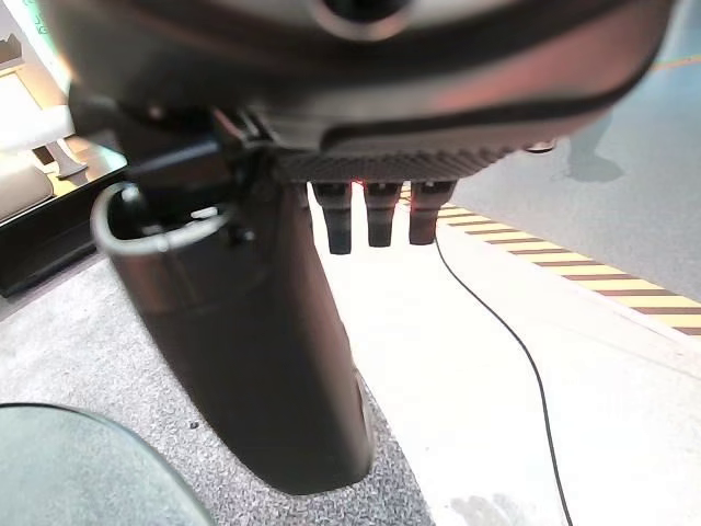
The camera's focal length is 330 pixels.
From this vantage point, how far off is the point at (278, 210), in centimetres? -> ~6.5 cm.
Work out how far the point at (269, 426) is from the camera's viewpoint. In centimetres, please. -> ~6.9 cm.
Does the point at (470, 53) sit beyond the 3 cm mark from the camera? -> Yes.
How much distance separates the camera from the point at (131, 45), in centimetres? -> ~4.1 cm.
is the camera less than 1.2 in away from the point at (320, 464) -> No.
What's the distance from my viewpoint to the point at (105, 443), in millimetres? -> ~509 mm.
